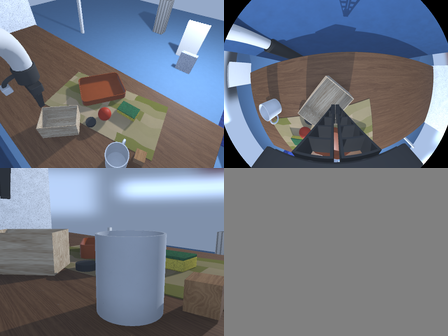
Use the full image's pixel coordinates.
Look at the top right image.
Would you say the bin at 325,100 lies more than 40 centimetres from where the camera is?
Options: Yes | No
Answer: No
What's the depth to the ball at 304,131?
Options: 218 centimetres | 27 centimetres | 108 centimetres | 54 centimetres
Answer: 27 centimetres
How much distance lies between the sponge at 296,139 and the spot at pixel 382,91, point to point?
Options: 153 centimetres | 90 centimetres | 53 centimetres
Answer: 53 centimetres
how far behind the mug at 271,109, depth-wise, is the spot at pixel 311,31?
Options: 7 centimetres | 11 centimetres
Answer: 7 centimetres
